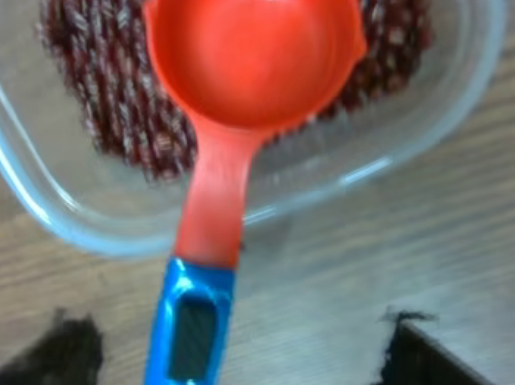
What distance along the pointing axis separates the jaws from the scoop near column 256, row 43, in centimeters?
9.9

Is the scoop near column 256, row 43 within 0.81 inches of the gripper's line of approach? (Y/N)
N

